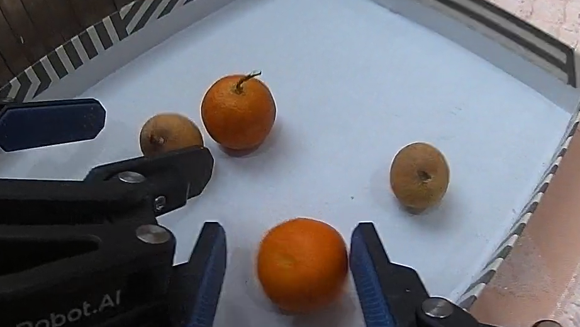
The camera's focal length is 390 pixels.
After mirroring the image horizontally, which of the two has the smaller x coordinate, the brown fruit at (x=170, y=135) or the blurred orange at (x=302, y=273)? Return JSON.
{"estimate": "the blurred orange"}
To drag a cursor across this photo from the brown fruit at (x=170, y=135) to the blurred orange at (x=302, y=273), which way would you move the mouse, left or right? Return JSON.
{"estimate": "right"}
